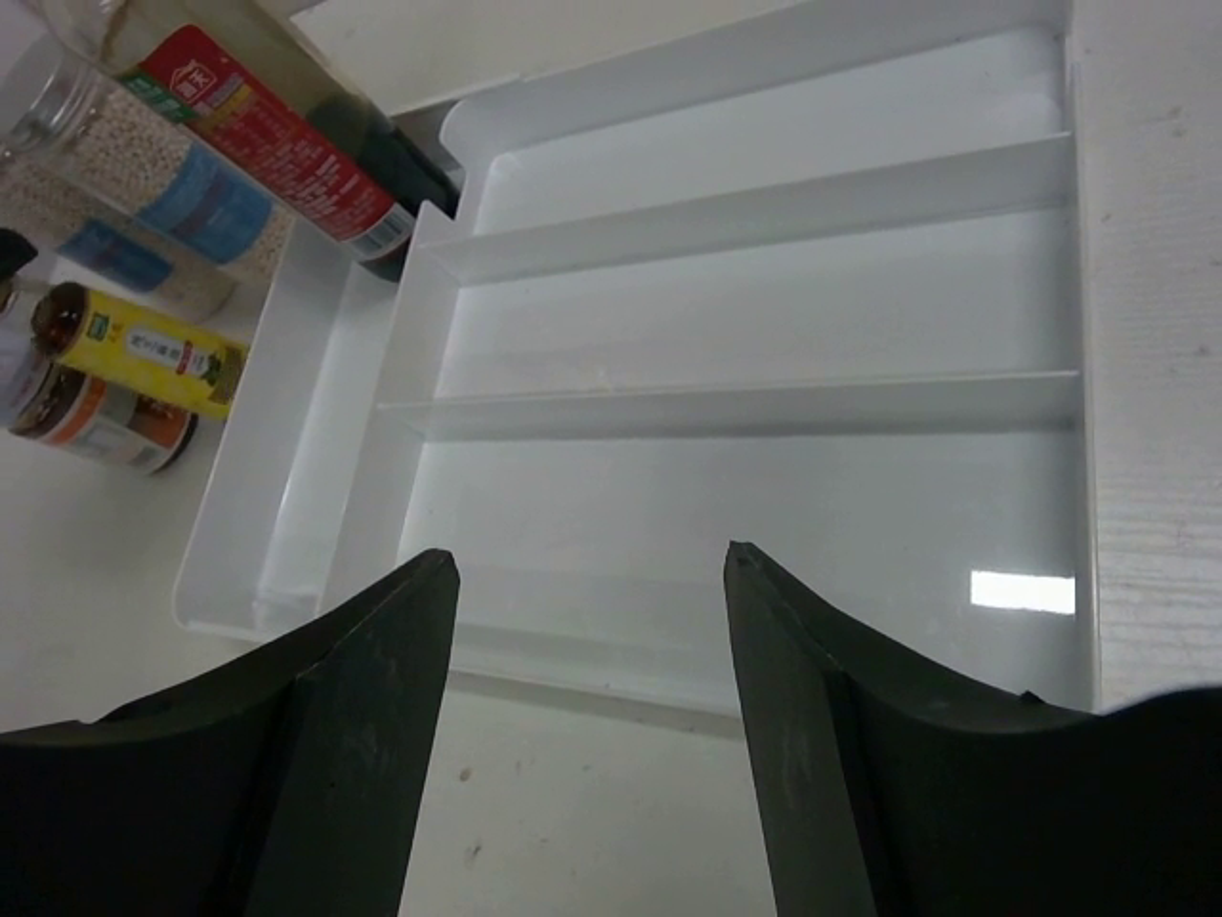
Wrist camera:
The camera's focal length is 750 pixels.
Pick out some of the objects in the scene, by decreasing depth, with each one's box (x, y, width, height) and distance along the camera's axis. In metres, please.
1. glass spice jar: [0, 149, 235, 174], 0.394 m
2. glass spice jar: [10, 359, 189, 115], 0.392 m
3. clear jar with blue label: [0, 36, 292, 249], 0.327 m
4. white plastic tray: [176, 0, 920, 713], 0.286 m
5. glass bottle with red label: [40, 0, 418, 279], 0.276 m

